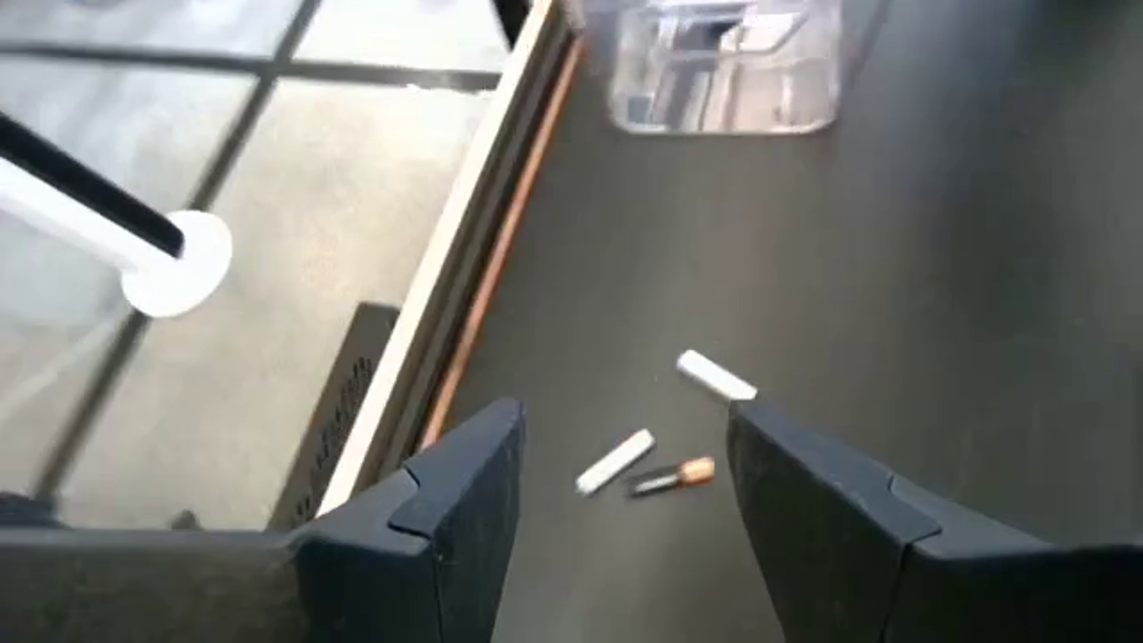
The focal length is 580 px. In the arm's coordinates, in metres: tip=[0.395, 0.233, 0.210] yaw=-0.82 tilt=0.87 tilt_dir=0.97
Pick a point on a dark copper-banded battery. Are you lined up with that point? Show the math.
Dark copper-banded battery: at (692, 472)
Spot straight below the gripper: (702, 554)
Error right in the image ~ -0.001 m
Error up in the image ~ 0.039 m
Image right, in the arm's axes = (cos(yaw), sin(yaw)) = (cos(-0.82), sin(-0.82)) = (0.682, -0.731)
Image up, in the arm's axes = (-sin(yaw), cos(yaw)) = (0.731, 0.682)
Move = error right * image right + error up * image up = -0.001 * (0.682, -0.731) + 0.039 * (0.731, 0.682) = (0.028, 0.027) m
Goal = tip + move = (0.395, 0.233) + (0.028, 0.027) = (0.423, 0.260) m
Length of the move = sqrt(0.028**2 + 0.027**2) = 0.039 m
Lined up (within 0.02 m)? 0.039 >= 0.02, so no
